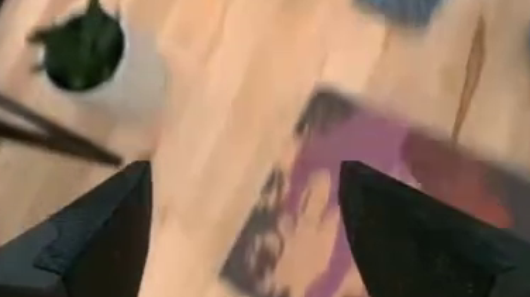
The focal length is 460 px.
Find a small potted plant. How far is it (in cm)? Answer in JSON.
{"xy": [99, 61], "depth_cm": 32.1}
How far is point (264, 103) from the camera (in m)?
0.363
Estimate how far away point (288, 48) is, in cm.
37.0
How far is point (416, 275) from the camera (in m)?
0.070
